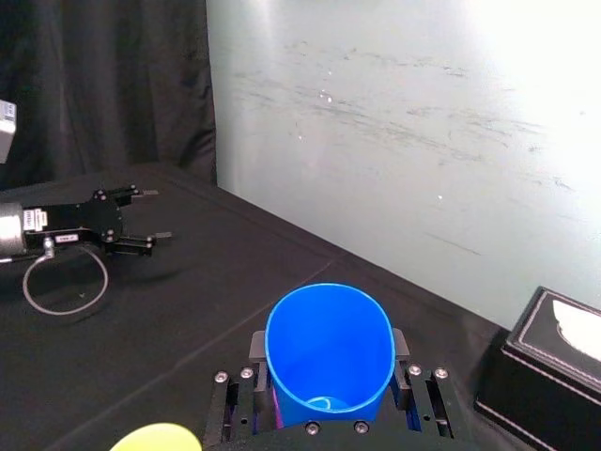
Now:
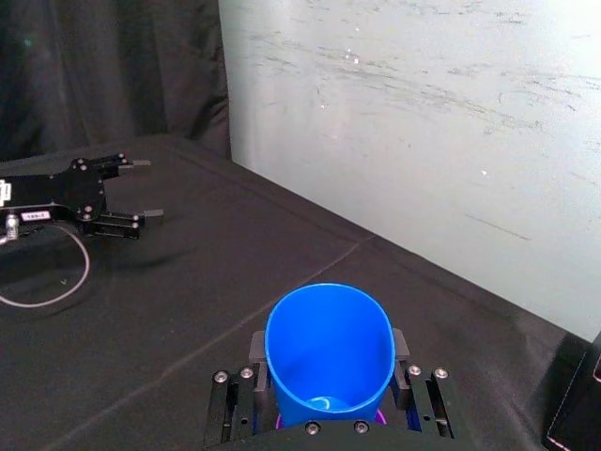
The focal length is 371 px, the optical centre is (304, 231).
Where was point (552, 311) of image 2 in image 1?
[501, 316]
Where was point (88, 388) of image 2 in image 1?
[114, 378]
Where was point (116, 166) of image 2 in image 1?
[130, 196]
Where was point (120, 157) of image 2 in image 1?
[132, 188]
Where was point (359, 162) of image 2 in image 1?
[333, 187]
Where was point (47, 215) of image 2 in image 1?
[76, 238]
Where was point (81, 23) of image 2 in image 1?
[83, 65]
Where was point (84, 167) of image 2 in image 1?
[103, 197]
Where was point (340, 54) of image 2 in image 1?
[315, 94]
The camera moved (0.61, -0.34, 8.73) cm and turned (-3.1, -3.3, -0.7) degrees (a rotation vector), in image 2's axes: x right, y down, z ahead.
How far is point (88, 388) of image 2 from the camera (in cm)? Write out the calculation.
Same point in image 1: (114, 378)
Lens distortion: small
Corrected for the turn = (114, 378) rotated by (3.1, 3.3, 0.7) degrees = (142, 350)
Disparity in x = 142 - 88 = 54 px
Pixels from centre = 142 - 304 = -162 px
Depth = (focal length * move right - pixels from centre * move ahead) / disparity = (371 * 0.61 - (-162) * 8.73) / 54 = (226.31 - (-1414.26)) / 54 = 1640.57 / 54 = 30.4 cm
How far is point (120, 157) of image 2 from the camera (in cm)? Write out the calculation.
Same point in image 1: (132, 188)
Lens distortion: small
Corrected for the turn = (132, 188) rotated by (3.1, 3.3, 0.7) degrees = (157, 167)
Disparity in x = 157 - 120 = 37 px
Pixels from centre = 157 - 304 = -147 px
Depth = (focal length * move right - pixels from centre * move ahead) / disparity = (371 * 0.61 - (-147) * 8.73) / 37 = (226.31 - (-1283.31)) / 37 = 1509.62 / 37 = 40.8 cm
